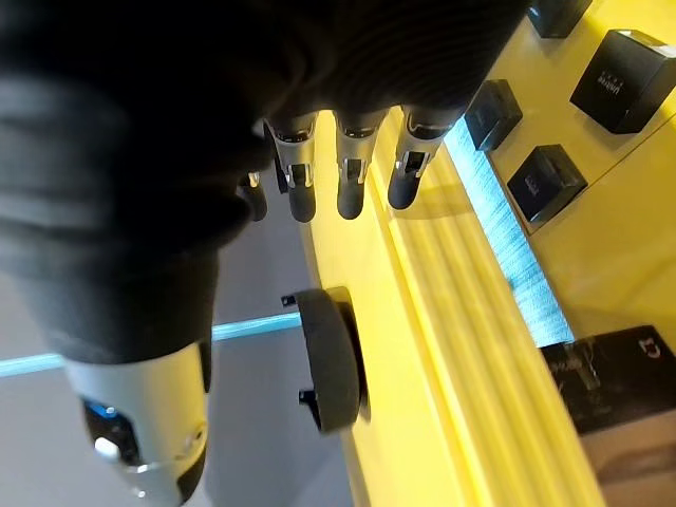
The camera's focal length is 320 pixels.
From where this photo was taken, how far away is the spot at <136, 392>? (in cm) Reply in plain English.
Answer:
Seen from the camera, the spot at <136, 392> lies at a depth of 11.8 cm.
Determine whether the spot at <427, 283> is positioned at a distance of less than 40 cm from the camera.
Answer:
yes
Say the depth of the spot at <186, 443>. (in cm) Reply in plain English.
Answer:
The spot at <186, 443> is at a depth of 14.8 cm.
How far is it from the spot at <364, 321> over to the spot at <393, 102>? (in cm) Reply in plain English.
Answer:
Taking depth into account, the spot at <364, 321> and the spot at <393, 102> are 17.7 cm apart.
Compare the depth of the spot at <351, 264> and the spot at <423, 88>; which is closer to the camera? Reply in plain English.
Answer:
The nearer to the camera, of the spot at <351, 264> and the spot at <423, 88>, is the spot at <423, 88>.
